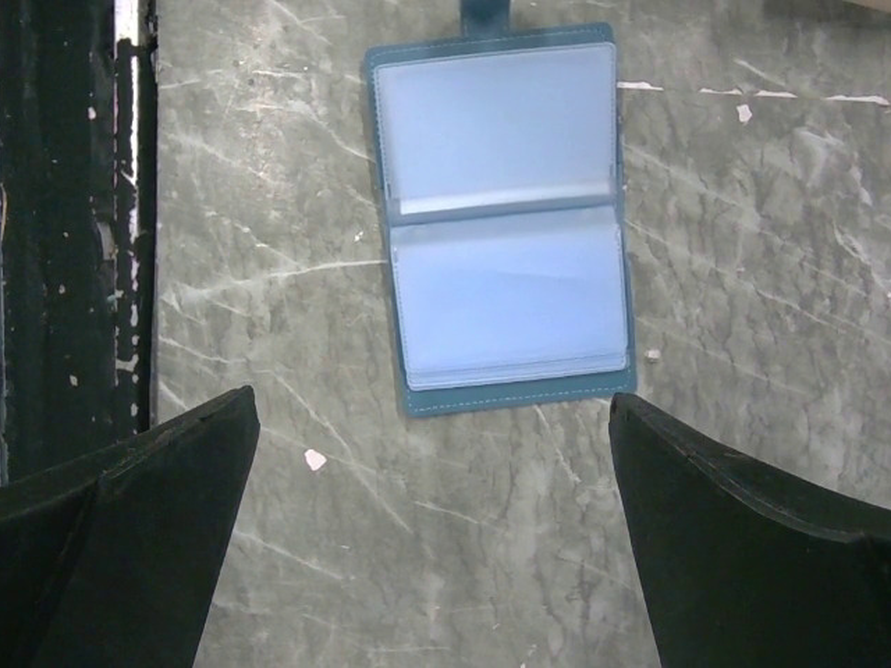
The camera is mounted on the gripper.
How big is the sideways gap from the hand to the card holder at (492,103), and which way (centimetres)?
Roughly 2.1 centimetres right.
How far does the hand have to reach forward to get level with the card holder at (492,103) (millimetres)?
Around 143 millimetres to go.
